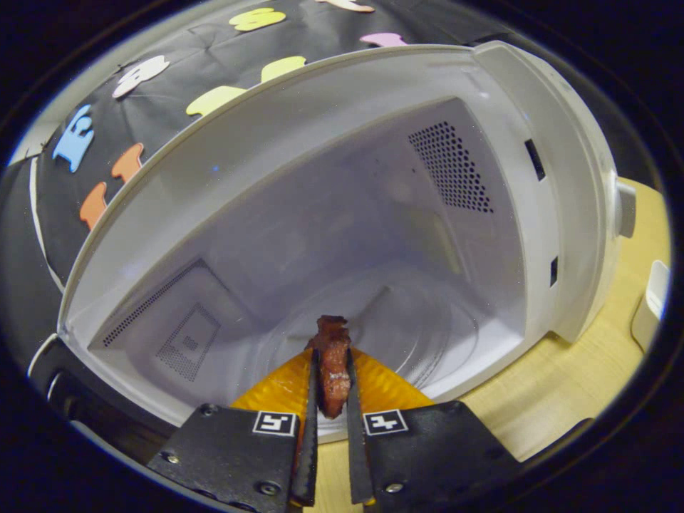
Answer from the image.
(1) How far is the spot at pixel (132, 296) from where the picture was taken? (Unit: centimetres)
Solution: about 6.4 centimetres
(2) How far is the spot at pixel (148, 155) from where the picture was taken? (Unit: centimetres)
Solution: about 36.5 centimetres
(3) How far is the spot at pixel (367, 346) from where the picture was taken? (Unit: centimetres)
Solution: about 22.0 centimetres
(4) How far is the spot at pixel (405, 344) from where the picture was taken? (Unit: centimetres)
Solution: about 20.3 centimetres
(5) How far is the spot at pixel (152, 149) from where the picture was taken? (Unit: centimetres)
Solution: about 36.5 centimetres
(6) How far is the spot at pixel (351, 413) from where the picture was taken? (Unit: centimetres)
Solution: about 6.9 centimetres
